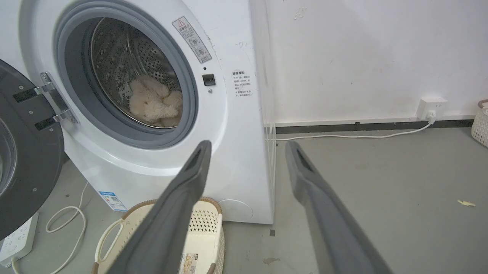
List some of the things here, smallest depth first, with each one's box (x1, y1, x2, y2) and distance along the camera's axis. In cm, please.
- white washing machine: [0, 0, 275, 224], 41.3 cm
- beige plastic laundry basket: [92, 198, 225, 274], 55.5 cm
- beige plush toy: [130, 75, 179, 123], 59.7 cm
- beige plush toy: [161, 90, 183, 127], 64.5 cm
- white wall socket: [416, 97, 448, 120], 75.9 cm

